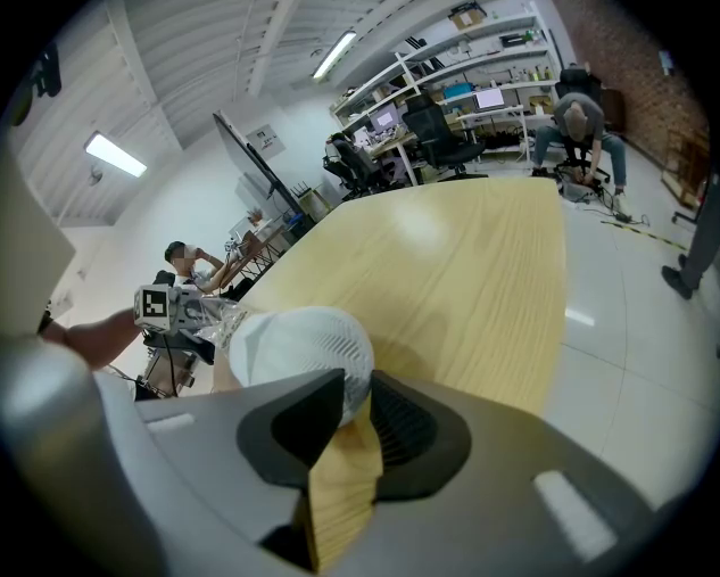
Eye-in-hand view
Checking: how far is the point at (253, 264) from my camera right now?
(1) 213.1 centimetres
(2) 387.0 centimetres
1
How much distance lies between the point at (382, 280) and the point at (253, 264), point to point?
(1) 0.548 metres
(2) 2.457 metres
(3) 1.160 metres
2
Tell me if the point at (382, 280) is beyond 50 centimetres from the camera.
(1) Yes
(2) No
2
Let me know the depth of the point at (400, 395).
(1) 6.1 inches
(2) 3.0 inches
2
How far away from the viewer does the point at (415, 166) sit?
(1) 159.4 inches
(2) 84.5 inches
2
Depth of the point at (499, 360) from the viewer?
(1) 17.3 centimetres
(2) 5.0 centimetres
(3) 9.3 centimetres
3
